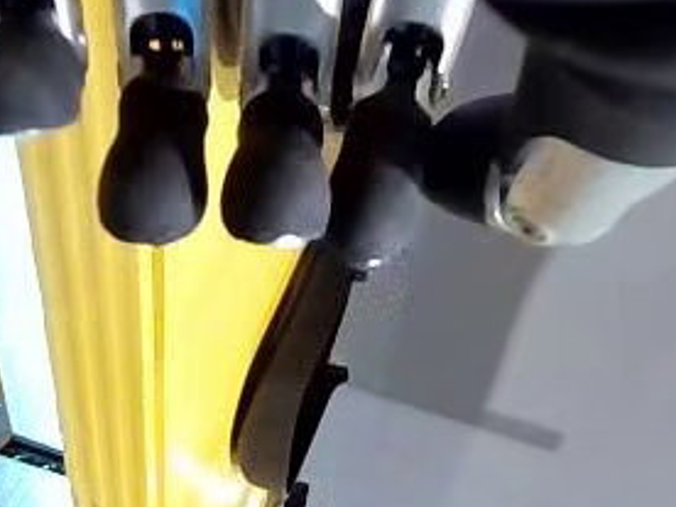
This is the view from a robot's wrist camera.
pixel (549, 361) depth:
1220 mm.
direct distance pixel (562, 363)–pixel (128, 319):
1012 mm.
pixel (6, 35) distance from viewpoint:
105 mm.
